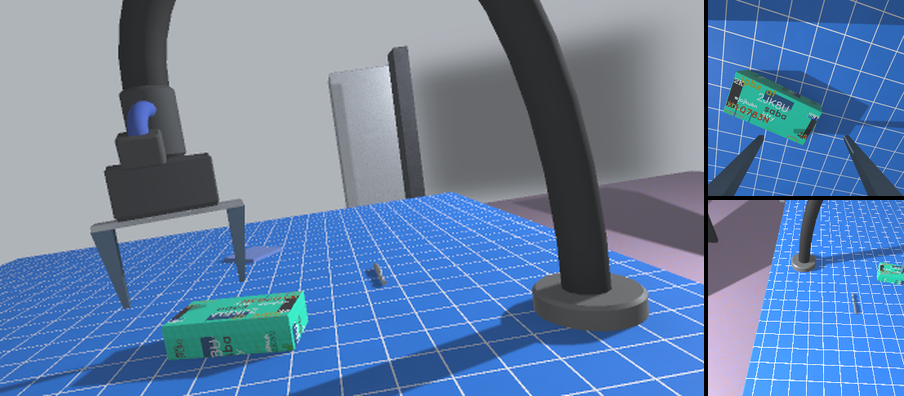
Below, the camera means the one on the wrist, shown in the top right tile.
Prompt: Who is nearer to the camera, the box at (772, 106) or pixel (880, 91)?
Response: box at (772, 106)

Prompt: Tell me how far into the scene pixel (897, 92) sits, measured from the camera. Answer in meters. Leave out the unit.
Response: 0.182

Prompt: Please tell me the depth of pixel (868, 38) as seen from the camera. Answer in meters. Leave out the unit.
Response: 0.160

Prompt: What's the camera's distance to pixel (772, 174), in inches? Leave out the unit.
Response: 9.1

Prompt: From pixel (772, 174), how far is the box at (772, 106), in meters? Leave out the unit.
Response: 0.161

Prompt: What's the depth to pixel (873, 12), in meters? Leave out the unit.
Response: 0.152

